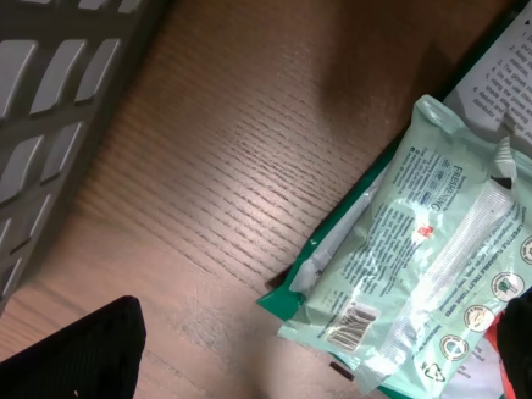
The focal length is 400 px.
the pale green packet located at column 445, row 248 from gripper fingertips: 8.9 cm
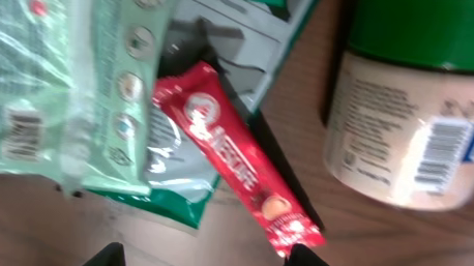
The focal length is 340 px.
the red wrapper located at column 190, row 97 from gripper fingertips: 7.9 cm
